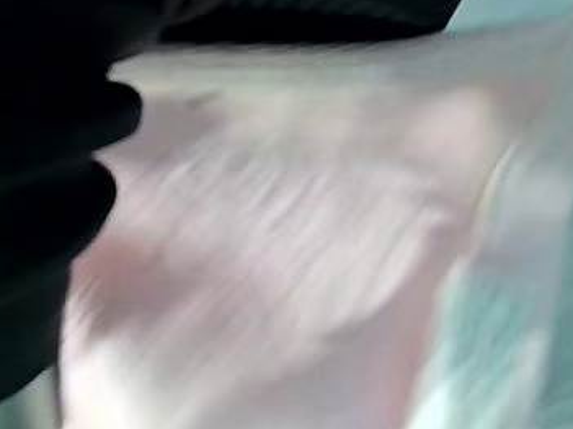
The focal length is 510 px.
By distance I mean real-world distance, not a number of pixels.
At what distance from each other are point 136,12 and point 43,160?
0.070 ft

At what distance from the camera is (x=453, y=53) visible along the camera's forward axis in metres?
0.15

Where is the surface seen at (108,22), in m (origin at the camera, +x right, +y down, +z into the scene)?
(-0.021, -0.022, 0.060)

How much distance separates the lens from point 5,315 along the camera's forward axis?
0.07 meters

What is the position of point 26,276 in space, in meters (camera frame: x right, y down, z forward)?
(-0.035, 0.008, 0.066)

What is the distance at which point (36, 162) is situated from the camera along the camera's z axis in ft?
0.20

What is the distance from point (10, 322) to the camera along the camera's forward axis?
70mm

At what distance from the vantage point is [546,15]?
0.594 feet

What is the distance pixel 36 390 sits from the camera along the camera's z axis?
0.09 m

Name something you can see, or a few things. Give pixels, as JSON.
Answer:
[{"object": "towel", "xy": [296, 314]}]

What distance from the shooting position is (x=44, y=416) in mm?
93

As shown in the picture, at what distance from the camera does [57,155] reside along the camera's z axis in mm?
62
